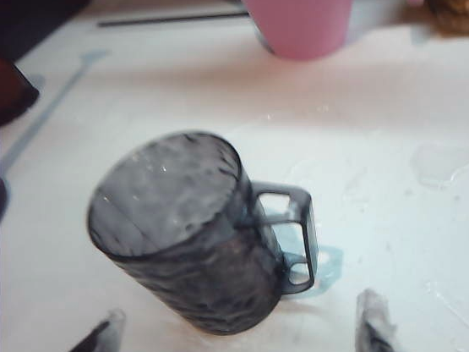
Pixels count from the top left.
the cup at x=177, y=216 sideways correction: left 1.9 inches
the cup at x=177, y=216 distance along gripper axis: 4.5 inches
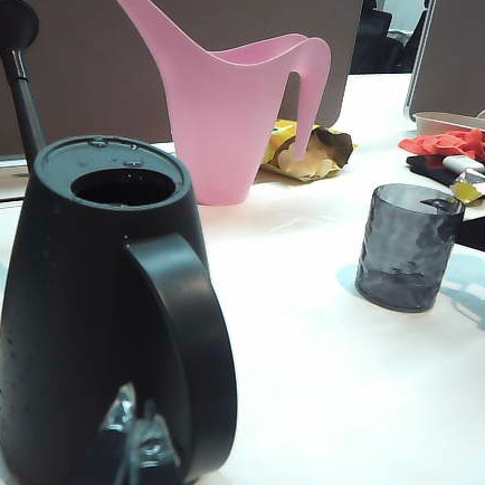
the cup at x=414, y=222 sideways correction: right 8.0 inches
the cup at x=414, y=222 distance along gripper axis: 12.5 inches
